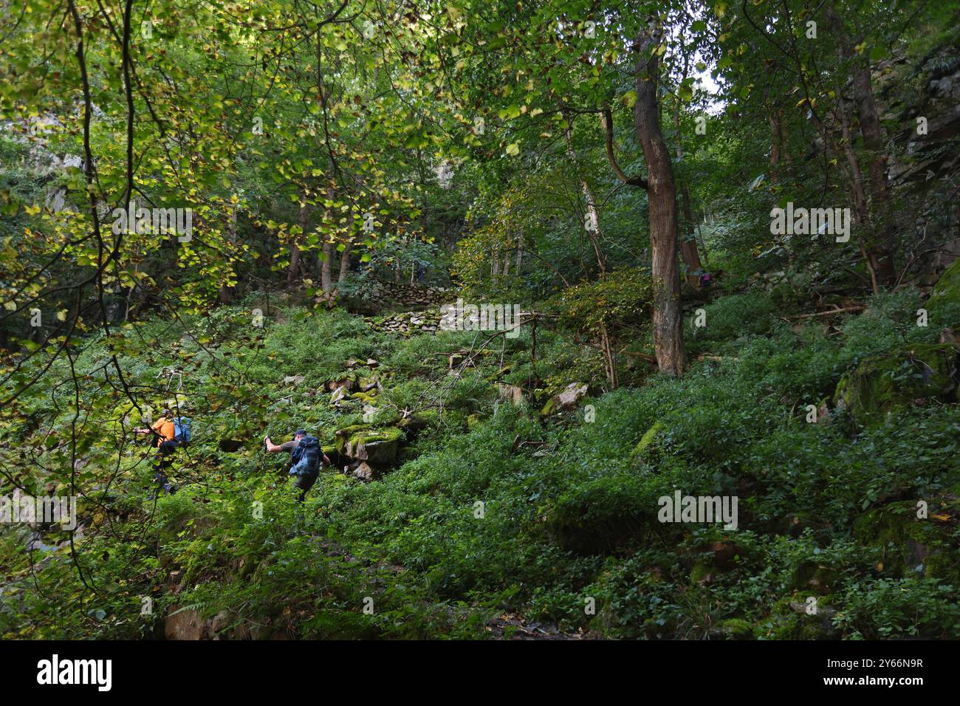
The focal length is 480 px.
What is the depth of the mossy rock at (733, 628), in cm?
386.7
